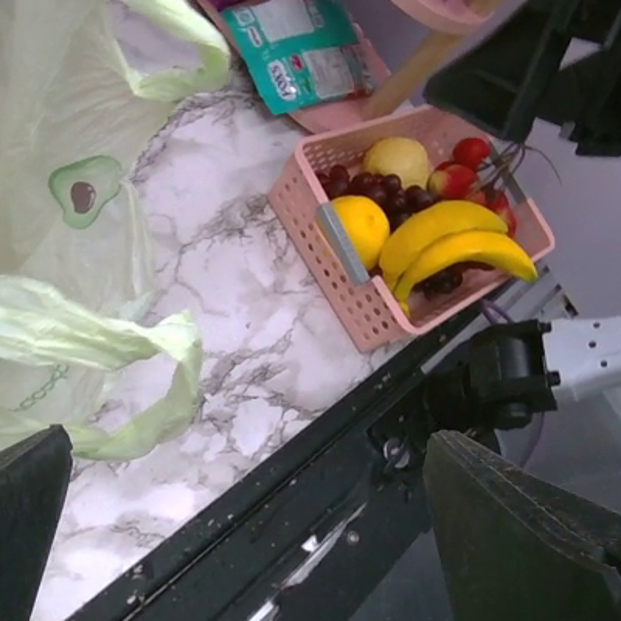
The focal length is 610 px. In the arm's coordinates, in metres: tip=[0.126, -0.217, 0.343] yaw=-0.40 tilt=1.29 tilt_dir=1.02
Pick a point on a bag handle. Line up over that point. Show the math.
Bag handle: pixel (183, 19)
Where the gripper would land: (42, 553)
Error right in the picture ≈ -0.014 m (measured in the arm's xy plane; from this camera angle, the point appears right of the landing spot)
Error up in the picture ≈ 0.184 m
Picture right, in the arm's axes = (cos(yaw), sin(yaw)) = (cos(-0.40), sin(-0.40)) = (0.921, -0.389)
Picture up, in the arm's axes = (-sin(yaw), cos(yaw)) = (0.389, 0.921)
Move = error right * picture right + error up * picture up = -0.014 * (0.921, -0.389) + 0.184 * (0.389, 0.921) = (0.059, 0.175) m
New position = tip + move = (0.126, -0.217) + (0.059, 0.175) = (0.185, -0.042) m
Length of the move = sqrt(0.059^2 + 0.175^2) = 0.185 m
Lined up to begin with (within 0.02 m)? 0.185 >= 0.02, so no
